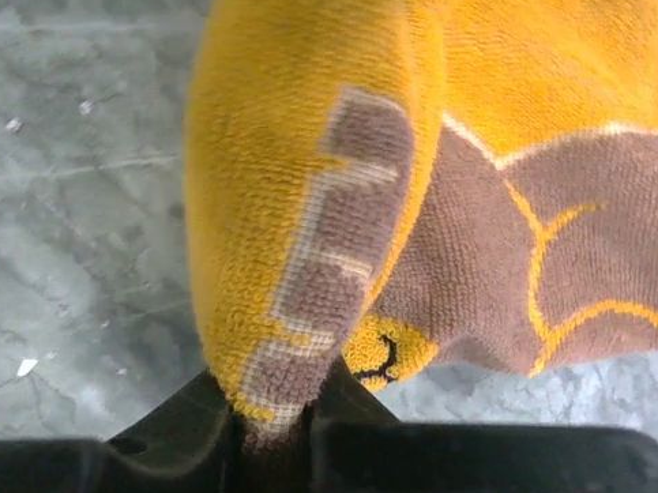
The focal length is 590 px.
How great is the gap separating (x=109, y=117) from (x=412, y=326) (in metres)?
0.088

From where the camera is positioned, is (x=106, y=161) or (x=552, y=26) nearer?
(x=106, y=161)

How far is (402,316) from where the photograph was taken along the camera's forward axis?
0.499 ft

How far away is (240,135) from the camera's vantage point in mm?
104

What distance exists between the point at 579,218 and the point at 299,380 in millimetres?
107

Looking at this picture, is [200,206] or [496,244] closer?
[200,206]

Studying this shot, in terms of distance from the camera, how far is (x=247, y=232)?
0.100 meters

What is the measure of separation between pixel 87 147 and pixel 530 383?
6.55 inches

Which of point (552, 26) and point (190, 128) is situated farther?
point (552, 26)

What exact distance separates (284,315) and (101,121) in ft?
0.210

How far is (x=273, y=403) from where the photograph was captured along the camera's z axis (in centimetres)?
9.5

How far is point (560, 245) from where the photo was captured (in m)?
0.169

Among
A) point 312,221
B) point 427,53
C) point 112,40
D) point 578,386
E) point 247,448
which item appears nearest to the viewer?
point 247,448

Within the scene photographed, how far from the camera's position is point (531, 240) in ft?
0.545

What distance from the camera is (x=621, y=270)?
171 millimetres

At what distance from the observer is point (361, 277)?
0.102 m

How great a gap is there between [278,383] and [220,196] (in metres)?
0.034

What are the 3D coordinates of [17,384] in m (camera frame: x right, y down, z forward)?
(-0.069, 0.031, 0.128)

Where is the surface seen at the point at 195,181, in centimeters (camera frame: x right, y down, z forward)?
(-2.5, -1.2, 10.9)

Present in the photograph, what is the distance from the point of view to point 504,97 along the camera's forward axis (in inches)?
6.25

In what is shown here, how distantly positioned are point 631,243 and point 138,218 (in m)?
0.134

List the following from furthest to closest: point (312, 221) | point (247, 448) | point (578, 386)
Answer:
point (578, 386) > point (312, 221) > point (247, 448)

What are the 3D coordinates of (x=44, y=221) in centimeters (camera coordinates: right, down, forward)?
(-6.1, -0.5, 12.5)
